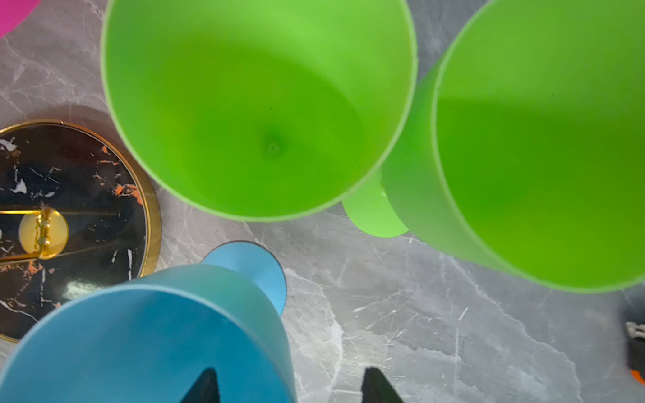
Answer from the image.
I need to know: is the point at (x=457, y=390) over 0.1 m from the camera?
yes
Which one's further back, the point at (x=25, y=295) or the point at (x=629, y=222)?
the point at (x=25, y=295)
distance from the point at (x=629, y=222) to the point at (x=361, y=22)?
0.104 m
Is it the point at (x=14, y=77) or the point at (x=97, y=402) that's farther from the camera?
the point at (x=14, y=77)
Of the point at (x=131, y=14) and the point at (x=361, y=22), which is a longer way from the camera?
the point at (x=361, y=22)
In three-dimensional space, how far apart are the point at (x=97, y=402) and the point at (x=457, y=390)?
0.258 m
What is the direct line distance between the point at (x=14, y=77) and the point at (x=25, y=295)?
0.162 m
